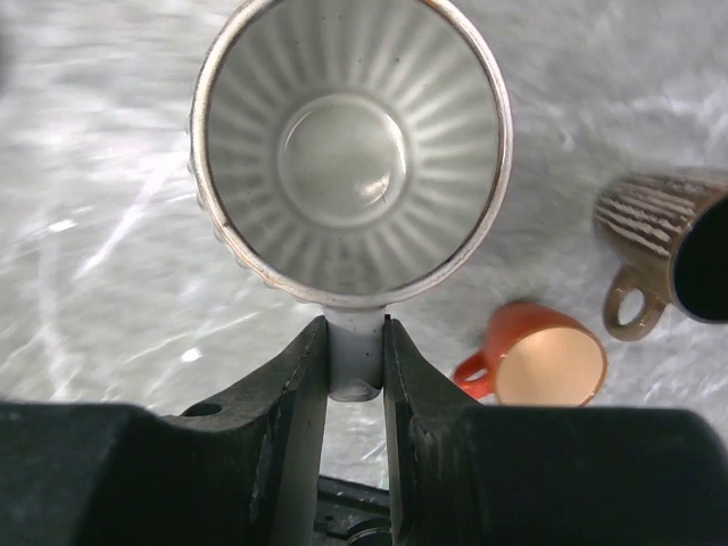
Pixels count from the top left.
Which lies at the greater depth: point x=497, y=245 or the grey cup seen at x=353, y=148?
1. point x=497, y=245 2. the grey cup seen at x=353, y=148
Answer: 1. point x=497, y=245
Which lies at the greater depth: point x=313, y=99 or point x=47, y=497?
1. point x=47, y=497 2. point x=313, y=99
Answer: 2. point x=313, y=99
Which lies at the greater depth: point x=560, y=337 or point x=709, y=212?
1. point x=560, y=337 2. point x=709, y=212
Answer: 1. point x=560, y=337
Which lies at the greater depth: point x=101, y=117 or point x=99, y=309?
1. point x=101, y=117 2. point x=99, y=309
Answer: 2. point x=99, y=309
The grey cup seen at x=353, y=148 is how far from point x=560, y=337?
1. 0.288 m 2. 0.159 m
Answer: 2. 0.159 m
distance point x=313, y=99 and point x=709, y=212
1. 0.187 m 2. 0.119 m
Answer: 1. 0.187 m
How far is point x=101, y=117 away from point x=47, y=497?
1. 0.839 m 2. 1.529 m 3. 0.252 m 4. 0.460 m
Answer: 3. 0.252 m
